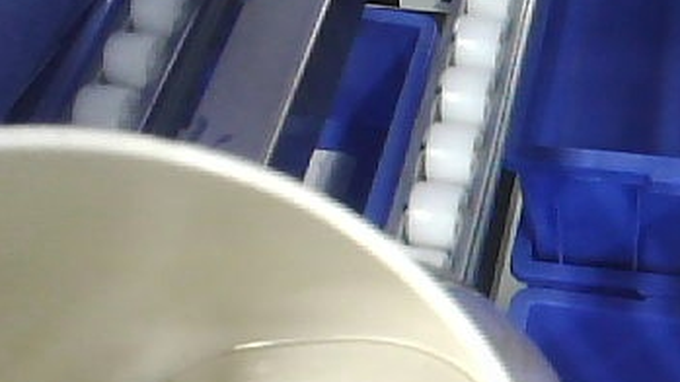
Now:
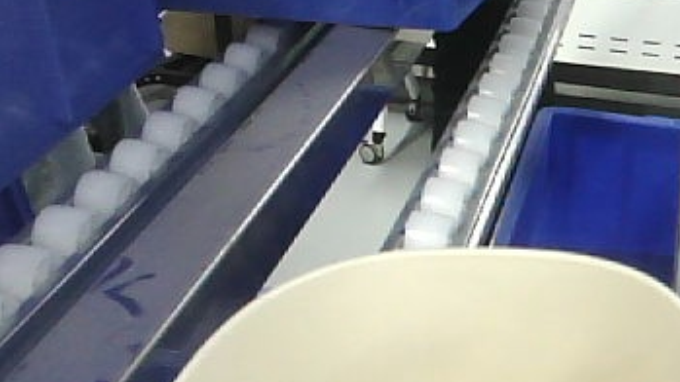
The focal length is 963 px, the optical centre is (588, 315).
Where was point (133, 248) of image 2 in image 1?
[205, 103]
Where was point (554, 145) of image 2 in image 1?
out of view
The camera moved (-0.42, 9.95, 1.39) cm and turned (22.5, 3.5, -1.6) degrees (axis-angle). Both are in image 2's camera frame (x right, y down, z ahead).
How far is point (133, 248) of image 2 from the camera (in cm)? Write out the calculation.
In image 1: (205, 103)
Lens distortion: small
Without the rotation = (205, 103) rotated by (-22.5, -3.5, 1.6) degrees = (140, 474)
Disparity in y = 474 − 248 = 226 px
Pixels from centre = 474 − 315 = 159 px
Depth = (focal length × move down − pixels from centre × move ahead) ÷ disparity = (963 × 9.95 − 159 × 1.39) ÷ 226 = (9581.85 − 221.01) ÷ 226 = 9360.84 ÷ 226 = 41.4 cm
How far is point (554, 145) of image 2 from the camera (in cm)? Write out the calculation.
In image 1: out of view, so can't triangulate
Depth ≈ 103.7 cm
